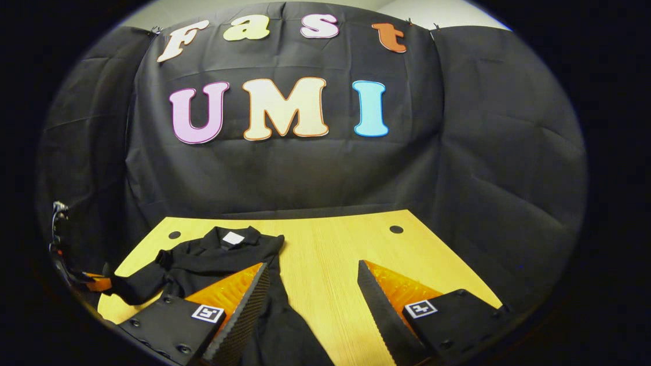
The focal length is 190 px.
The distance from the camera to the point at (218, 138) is 70 centimeters.
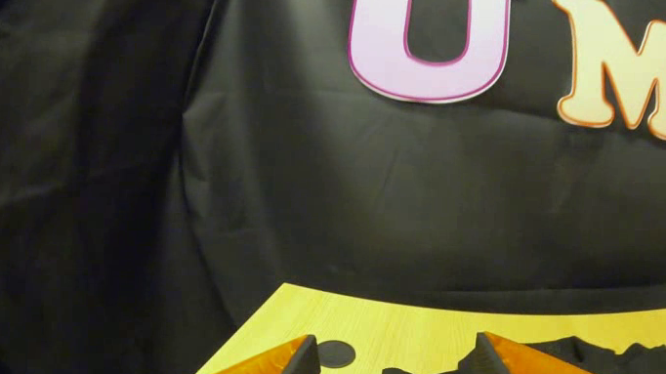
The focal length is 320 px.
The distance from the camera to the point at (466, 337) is 32 centimeters.
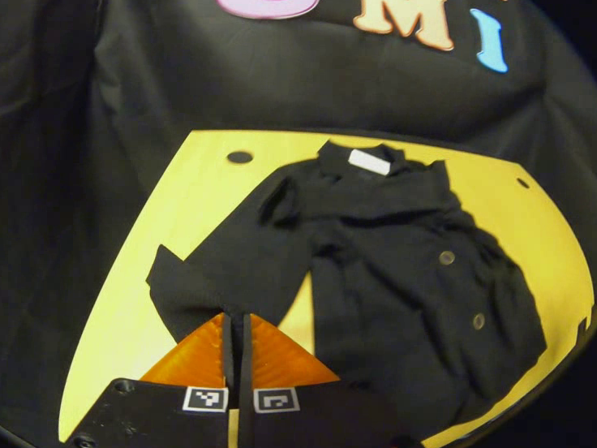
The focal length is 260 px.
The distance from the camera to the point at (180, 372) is 8 centimeters.
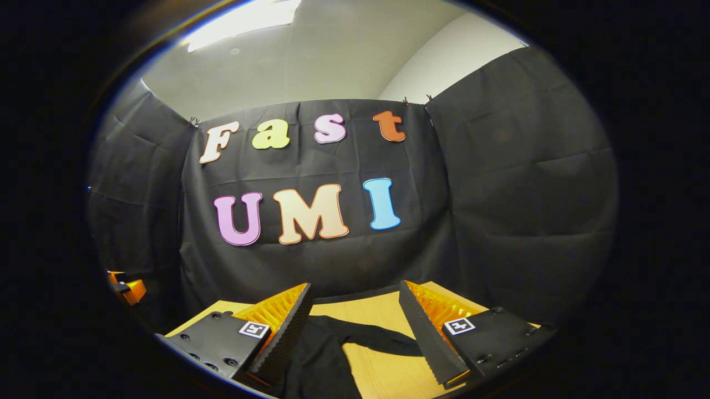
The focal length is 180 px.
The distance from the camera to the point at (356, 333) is 47 centimeters.
